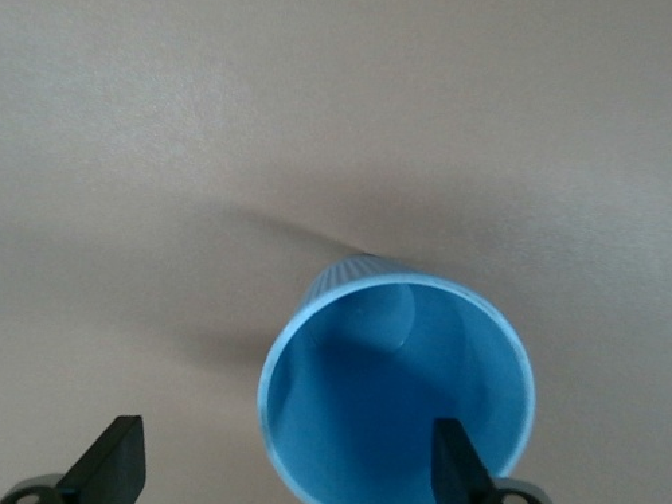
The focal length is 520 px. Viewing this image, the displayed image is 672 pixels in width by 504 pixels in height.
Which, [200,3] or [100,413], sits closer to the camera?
[200,3]

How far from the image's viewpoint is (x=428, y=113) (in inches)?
9.65

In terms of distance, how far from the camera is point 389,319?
26.2 cm

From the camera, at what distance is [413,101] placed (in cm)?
24.4

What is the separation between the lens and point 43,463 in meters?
0.260

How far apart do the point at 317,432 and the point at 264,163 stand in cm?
12.2

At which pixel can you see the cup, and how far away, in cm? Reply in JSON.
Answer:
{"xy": [398, 397], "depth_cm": 23.2}

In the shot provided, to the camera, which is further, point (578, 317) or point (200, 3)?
point (578, 317)

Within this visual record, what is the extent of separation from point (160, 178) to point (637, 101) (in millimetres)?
229

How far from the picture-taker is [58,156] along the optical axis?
236 millimetres

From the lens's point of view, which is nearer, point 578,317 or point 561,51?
point 561,51

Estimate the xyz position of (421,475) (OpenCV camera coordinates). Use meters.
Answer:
(0.030, 0.078, 0.183)

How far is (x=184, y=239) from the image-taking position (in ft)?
0.810

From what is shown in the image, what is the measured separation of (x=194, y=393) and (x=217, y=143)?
124mm

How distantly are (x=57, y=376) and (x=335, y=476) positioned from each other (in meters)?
0.159

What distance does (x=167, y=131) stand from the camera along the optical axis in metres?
0.238

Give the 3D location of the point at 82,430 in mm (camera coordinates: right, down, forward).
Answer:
(-129, 91, 259)

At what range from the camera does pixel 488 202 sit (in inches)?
10.01
